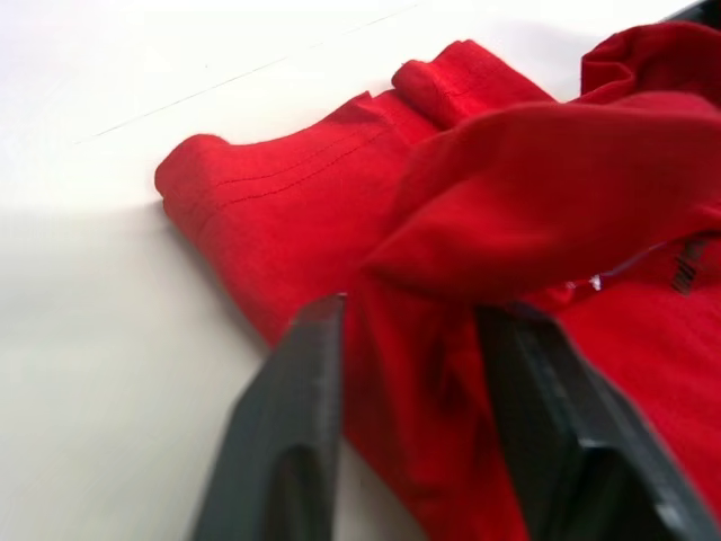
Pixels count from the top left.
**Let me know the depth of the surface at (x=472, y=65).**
approximately 17.9 centimeters

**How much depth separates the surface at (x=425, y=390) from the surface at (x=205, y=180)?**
approximately 4.5 centimeters

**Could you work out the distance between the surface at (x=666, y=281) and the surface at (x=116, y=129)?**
approximately 19.0 centimeters

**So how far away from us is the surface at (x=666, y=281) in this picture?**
approximately 12.1 centimeters

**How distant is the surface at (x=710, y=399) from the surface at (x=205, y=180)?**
approximately 14.3 centimeters

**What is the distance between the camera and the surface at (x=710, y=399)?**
approximately 10.0 centimeters

